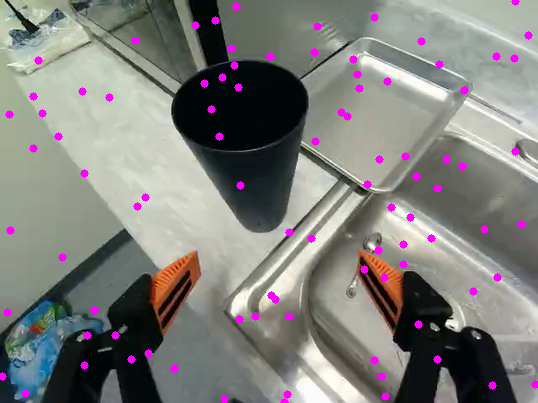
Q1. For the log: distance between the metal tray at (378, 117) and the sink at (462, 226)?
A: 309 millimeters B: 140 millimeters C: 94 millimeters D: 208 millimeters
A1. A

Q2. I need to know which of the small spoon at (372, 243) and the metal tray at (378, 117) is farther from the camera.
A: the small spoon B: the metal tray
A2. A

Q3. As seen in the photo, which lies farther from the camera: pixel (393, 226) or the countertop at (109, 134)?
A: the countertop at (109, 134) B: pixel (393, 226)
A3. B

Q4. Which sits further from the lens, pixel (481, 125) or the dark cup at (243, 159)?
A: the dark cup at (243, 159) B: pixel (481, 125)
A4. B

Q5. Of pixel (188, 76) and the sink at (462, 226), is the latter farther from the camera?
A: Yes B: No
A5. A

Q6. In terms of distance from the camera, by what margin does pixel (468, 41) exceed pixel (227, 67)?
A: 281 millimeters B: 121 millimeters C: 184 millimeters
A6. C

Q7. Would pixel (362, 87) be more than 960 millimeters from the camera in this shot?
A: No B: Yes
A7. A

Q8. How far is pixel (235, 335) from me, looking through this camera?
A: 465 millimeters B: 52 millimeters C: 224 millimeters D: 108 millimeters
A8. C

